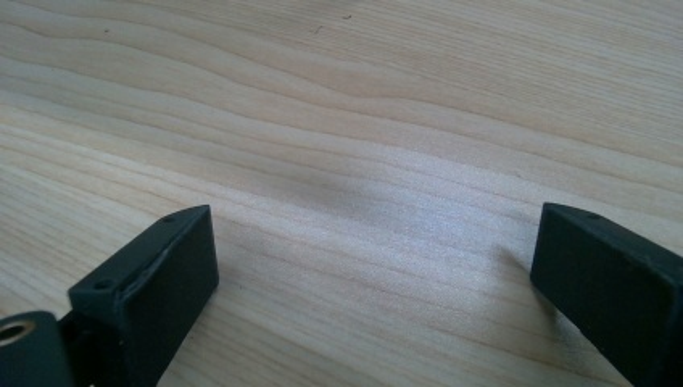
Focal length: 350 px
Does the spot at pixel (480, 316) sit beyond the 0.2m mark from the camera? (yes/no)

No.

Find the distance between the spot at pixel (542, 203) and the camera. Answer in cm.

10.0

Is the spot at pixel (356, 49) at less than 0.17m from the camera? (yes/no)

Yes.

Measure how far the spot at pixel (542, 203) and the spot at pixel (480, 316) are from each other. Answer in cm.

3.9

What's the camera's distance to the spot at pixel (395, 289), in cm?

8.8

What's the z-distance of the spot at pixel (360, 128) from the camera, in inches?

4.4

